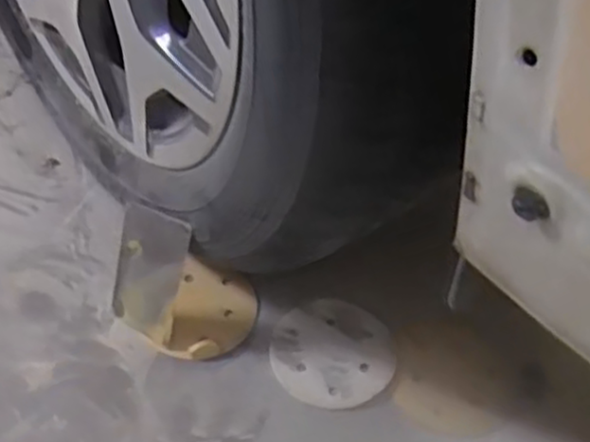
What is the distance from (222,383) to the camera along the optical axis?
0.691 m

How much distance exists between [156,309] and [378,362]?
0.214m

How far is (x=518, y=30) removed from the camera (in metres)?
0.290

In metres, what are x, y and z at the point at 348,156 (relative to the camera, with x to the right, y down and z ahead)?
(0.031, -0.037, 0.450)

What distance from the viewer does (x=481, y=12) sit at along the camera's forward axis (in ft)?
0.986

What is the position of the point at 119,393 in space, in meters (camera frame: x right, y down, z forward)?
(-0.161, 0.158, 0.681)

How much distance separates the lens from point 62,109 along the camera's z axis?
2.631 ft

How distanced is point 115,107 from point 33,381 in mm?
269

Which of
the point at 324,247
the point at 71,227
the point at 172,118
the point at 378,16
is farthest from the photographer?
the point at 71,227

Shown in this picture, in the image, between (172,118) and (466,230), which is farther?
(172,118)

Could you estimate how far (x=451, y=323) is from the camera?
2.389 ft

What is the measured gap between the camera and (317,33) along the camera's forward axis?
15.80 inches

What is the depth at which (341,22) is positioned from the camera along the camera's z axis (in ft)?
1.286

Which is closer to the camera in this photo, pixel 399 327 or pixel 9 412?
pixel 9 412

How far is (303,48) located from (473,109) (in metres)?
0.117

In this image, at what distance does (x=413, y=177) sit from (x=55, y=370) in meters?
0.392

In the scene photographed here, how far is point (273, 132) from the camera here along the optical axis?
47.8cm

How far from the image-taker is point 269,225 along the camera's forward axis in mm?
532

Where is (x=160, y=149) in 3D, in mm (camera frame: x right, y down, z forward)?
(-116, -61, 657)

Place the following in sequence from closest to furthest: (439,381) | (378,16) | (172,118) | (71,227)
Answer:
(378,16) → (172,118) → (439,381) → (71,227)

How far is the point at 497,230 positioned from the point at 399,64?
102 mm

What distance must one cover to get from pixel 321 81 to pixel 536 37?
0.496ft

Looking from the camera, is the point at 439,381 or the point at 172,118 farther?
the point at 439,381
